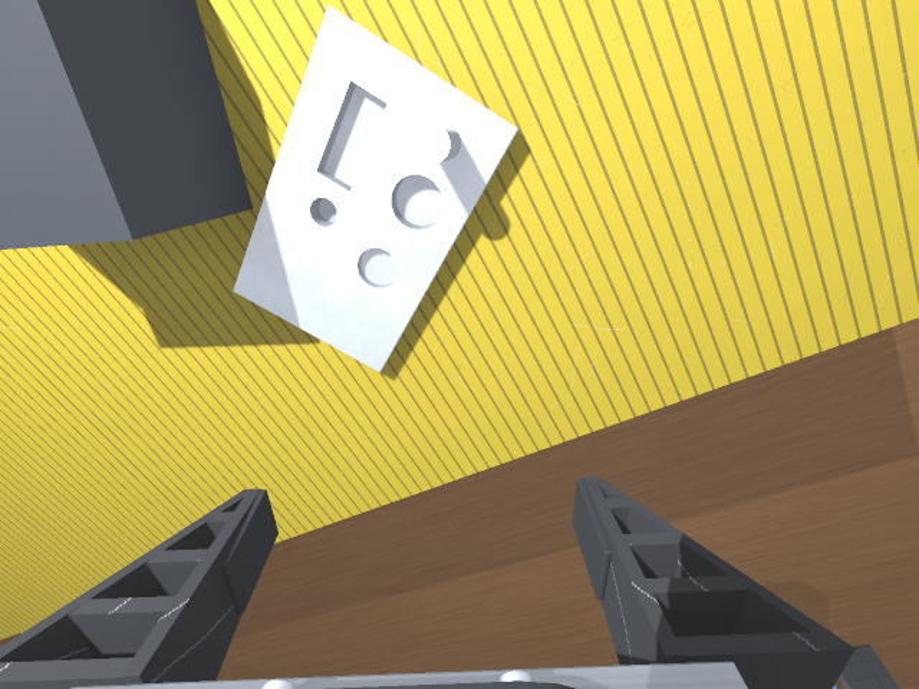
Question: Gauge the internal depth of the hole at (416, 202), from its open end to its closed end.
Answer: 1.1 centimeters

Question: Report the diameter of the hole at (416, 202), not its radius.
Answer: 2.9 centimeters

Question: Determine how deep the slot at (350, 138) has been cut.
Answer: 0.9 centimeters

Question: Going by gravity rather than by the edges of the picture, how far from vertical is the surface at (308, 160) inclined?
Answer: 90°

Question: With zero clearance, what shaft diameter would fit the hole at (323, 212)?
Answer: 1.6 centimeters

